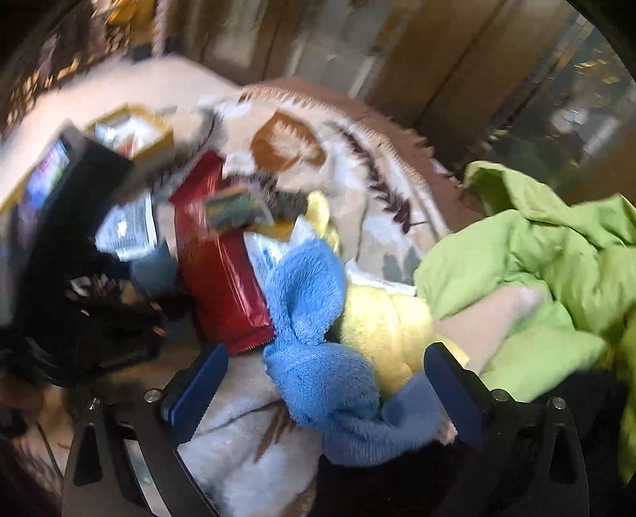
Question: Say whether the point at x=415, y=248 sits closer to the lens than the point at x=156, y=342 does. (yes/no)
Answer: no

Question: Depth estimate for the point at x=247, y=236, please. Give it in m. Roughly is fine.
Answer: 0.17

Question: Find the red packet. Give the pixel, then the depth in m.
Answer: x=223, y=271, 0.15 m

